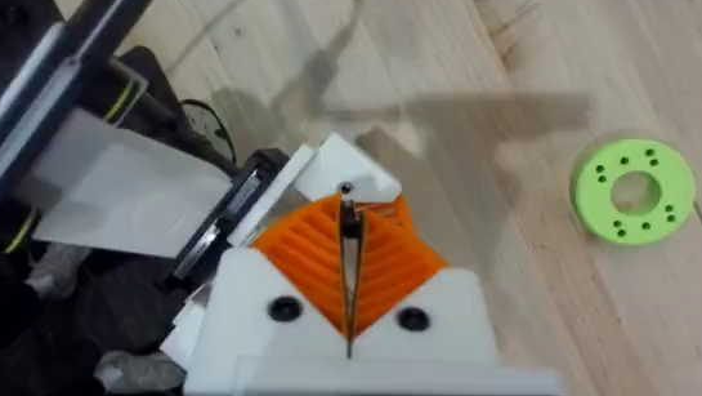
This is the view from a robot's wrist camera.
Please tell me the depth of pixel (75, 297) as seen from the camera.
156.7 centimetres
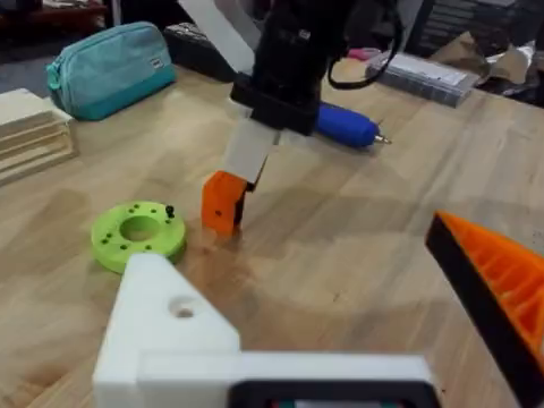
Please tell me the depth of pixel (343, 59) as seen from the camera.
94.5 centimetres
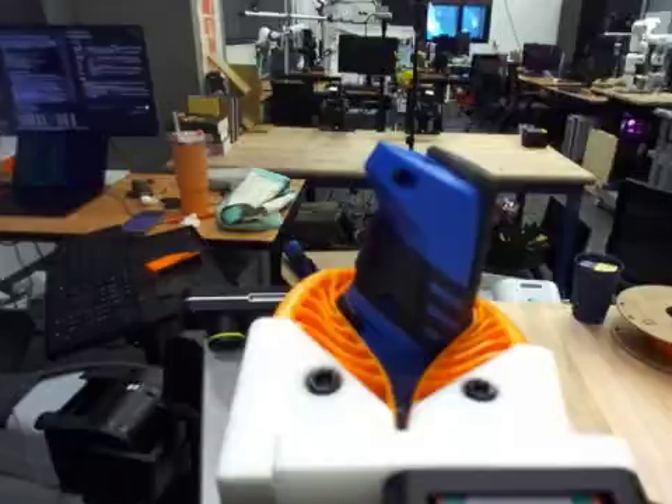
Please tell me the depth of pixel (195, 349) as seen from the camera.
30.3 centimetres
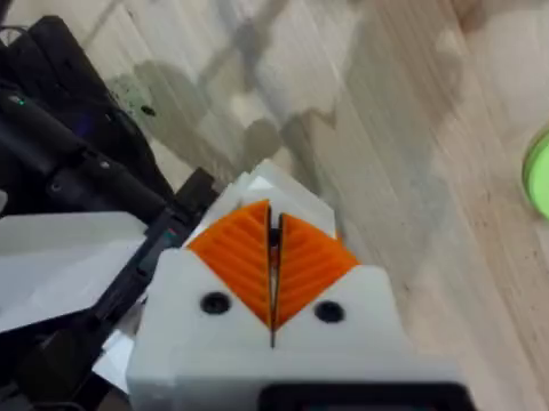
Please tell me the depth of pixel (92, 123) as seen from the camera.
37.5 centimetres
